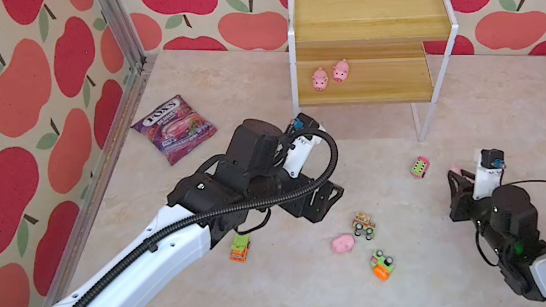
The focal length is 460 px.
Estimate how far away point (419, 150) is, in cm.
105.4
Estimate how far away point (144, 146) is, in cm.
105.2
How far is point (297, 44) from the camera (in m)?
0.796
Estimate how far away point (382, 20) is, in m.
0.834
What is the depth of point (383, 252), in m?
0.881
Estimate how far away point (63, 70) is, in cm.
93.0
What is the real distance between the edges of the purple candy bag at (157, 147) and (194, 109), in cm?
11.8
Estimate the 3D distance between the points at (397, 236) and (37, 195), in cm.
69.0
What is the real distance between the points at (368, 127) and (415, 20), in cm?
33.5
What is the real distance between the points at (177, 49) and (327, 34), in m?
0.616
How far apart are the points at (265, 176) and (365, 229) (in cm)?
32.6
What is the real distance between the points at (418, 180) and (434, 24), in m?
0.355
